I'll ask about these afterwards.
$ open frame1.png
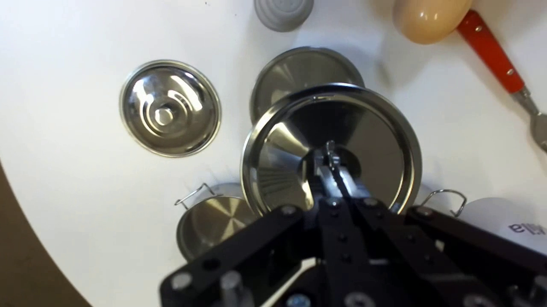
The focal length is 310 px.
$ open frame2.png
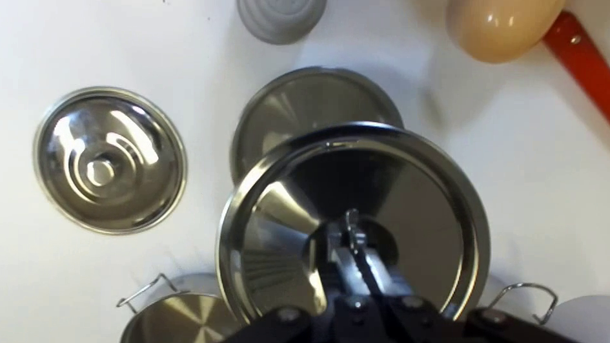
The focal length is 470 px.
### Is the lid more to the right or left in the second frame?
left

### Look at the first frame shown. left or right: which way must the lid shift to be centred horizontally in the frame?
right

